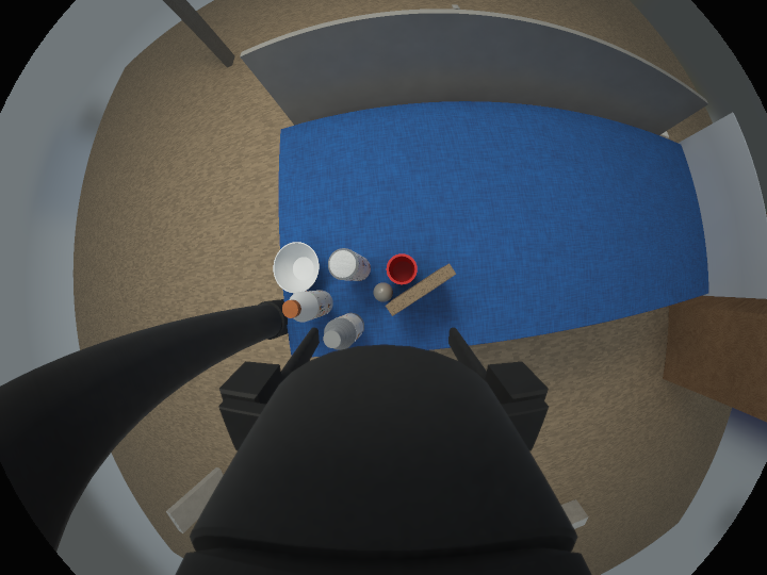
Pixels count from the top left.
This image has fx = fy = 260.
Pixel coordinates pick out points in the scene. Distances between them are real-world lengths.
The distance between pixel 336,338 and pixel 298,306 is 3 inches.
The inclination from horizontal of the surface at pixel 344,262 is 0°.
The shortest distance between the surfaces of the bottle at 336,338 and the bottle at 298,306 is 1 inch.
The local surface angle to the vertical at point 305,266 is 90°.
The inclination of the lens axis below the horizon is 84°.
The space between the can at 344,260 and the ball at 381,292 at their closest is 1 inch.
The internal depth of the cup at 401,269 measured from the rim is 3 inches.
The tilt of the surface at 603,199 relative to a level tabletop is 0°.
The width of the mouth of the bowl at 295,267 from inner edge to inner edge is 4 inches.
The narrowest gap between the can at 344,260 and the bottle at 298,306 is 2 inches.
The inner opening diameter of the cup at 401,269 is 2 inches.
